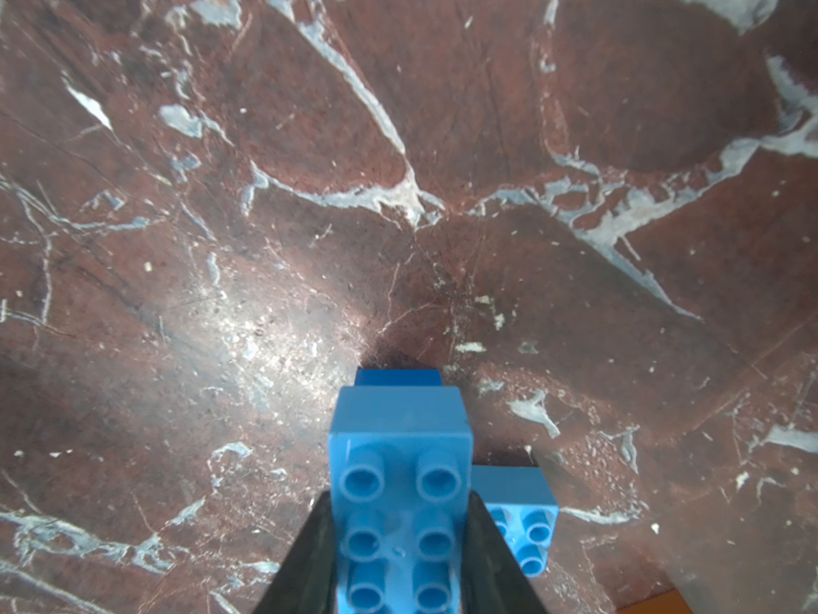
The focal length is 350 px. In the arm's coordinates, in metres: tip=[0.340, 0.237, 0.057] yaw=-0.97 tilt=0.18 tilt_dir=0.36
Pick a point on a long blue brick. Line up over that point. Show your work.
Long blue brick: at (400, 477)
Where the gripper would land: (398, 508)
Error right in the picture ≈ -0.001 m
Error up in the picture ≈ 0.019 m
Picture right, in the arm's axes = (cos(yaw), sin(yaw)) = (cos(-0.97), sin(-0.97)) = (0.565, -0.825)
Picture up, in the arm's axes = (-sin(yaw), cos(yaw)) = (0.825, 0.565)
Move = error right * picture right + error up * picture up = -0.001 * (0.565, -0.825) + 0.019 * (0.825, 0.565) = (0.015, 0.012) m
Target = tip + move = (0.340, 0.237) + (0.015, 0.012) = (0.355, 0.249) m
Distance to move = sqrt(0.015^2 + 0.012^2) = 0.019 m
Lined up already (within 0.02 m)? 0.019 < 0.02, so yes
